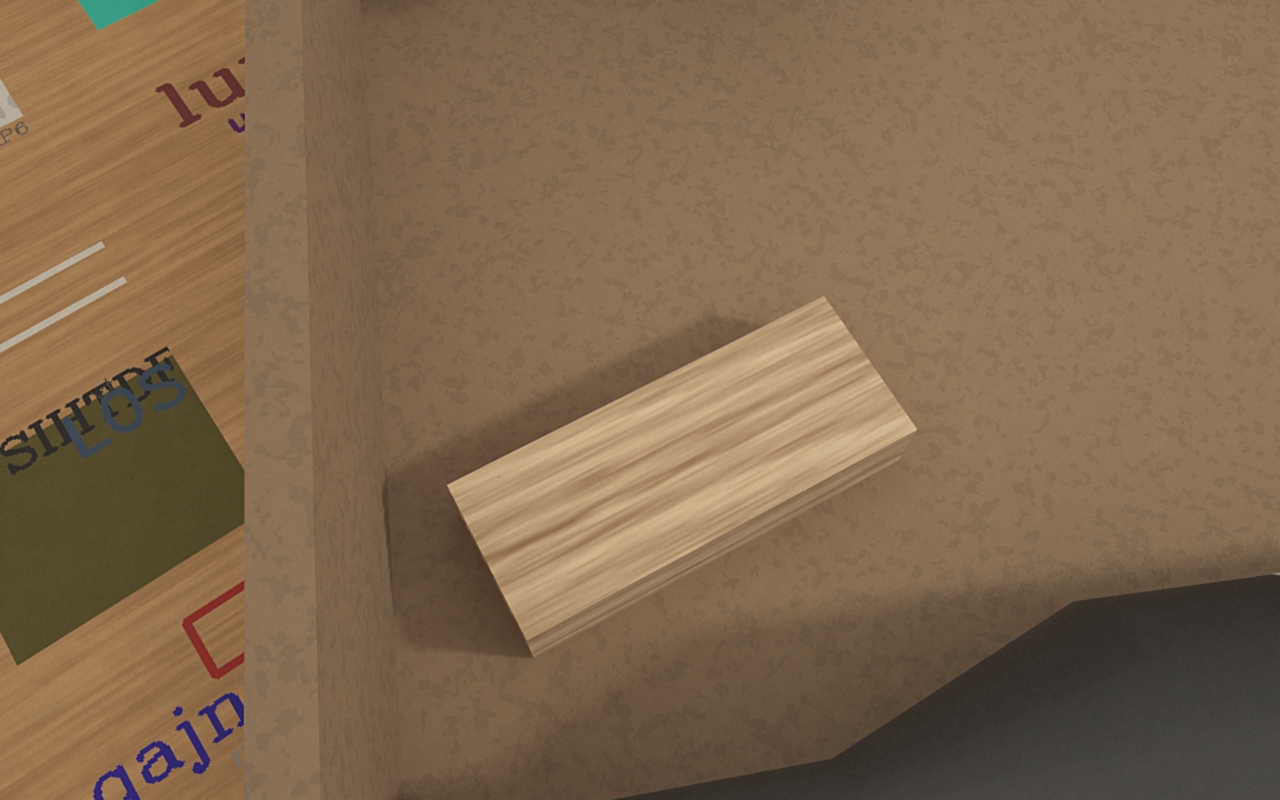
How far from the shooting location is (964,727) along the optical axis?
7.66 inches

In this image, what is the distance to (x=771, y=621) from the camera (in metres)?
0.26

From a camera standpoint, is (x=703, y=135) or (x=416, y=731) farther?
(x=703, y=135)

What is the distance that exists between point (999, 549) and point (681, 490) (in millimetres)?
77

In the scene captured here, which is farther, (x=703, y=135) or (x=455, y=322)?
(x=703, y=135)

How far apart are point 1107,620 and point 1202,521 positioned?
3.39 inches

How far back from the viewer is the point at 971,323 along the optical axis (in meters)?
0.29

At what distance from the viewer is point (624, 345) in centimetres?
28.5

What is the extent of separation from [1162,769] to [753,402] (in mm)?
113

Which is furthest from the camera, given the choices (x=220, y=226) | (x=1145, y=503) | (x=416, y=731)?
(x=220, y=226)

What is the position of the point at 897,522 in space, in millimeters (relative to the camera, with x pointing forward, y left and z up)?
(268, -60, -29)

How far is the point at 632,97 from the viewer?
316mm

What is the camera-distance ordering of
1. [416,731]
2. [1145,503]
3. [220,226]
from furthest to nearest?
[220,226]
[1145,503]
[416,731]

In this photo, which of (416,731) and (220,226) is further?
(220,226)

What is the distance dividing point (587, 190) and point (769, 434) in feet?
0.30

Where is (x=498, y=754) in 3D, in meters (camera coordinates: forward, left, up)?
(0.246, 0.030, -0.076)

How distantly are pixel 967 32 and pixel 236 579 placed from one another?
0.24 meters

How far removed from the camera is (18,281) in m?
0.29

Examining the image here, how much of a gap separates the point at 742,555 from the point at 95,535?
0.15 meters

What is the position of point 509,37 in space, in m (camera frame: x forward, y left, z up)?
(0.324, 0.037, 0.103)

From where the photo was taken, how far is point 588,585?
24.1 cm

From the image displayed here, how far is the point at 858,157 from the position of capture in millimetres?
309

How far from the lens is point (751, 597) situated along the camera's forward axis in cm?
26.0
